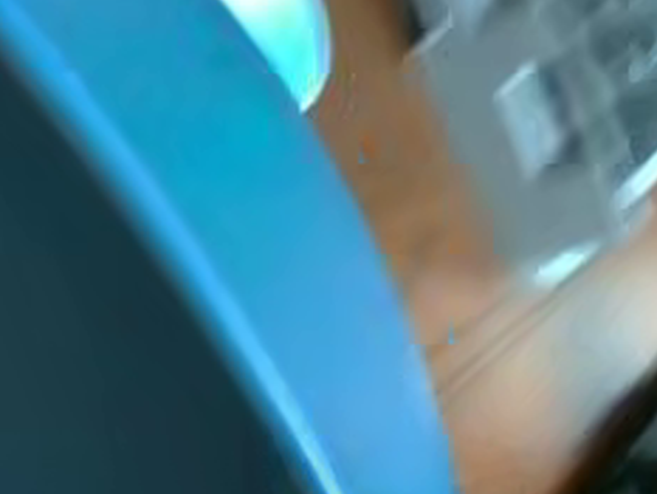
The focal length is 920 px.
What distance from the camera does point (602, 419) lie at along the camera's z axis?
621mm

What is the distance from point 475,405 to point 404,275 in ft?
0.303

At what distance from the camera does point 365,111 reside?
51.1 centimetres

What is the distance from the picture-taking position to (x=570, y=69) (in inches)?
19.04

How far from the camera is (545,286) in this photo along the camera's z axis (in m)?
0.601

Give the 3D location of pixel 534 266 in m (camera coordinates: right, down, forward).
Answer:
(0.128, 0.012, 0.555)

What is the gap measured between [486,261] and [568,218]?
64 mm

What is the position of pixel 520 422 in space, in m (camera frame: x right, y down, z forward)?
(0.120, 0.108, 0.560)

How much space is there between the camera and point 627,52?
0.609m

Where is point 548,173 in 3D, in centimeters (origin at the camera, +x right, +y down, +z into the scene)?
(12.8, -4.2, 51.8)

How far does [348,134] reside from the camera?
19.65 inches

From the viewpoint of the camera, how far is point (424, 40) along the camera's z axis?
532mm

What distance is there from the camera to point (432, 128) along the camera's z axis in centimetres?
54.8

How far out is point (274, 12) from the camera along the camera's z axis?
366 mm
